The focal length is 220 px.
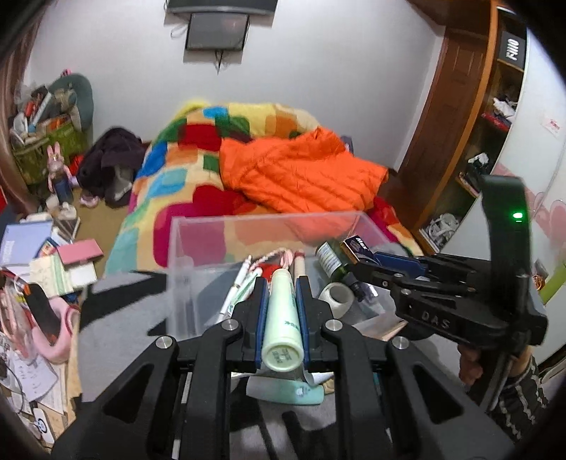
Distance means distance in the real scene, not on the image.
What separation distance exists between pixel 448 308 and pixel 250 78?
5.610 feet

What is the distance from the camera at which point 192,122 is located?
0.677m

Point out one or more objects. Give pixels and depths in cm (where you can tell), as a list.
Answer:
- pale green tube (282, 325): 7.9 cm
- floor (112, 220): 60.9 cm
- teal tube (286, 391): 15.5 cm
- clear plastic box (176, 255)

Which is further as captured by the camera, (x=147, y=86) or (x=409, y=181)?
(x=409, y=181)

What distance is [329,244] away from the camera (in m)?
0.288

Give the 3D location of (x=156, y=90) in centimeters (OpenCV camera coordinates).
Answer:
(-91.3, -99.0, 112.9)

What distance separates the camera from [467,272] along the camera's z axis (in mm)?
138

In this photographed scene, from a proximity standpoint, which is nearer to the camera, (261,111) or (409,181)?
(261,111)

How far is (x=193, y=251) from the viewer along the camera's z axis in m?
0.251

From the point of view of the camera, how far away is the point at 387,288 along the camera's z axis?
0.157m

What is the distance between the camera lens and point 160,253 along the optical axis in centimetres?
35.9

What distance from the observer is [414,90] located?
1638 mm

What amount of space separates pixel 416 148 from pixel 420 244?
1.212 m

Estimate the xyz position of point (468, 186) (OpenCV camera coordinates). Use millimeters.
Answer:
(1253, -287, 1055)

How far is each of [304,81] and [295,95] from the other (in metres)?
0.137

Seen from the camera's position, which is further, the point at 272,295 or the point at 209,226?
the point at 209,226

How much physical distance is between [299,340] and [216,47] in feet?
5.335

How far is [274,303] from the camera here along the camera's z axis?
0.098m
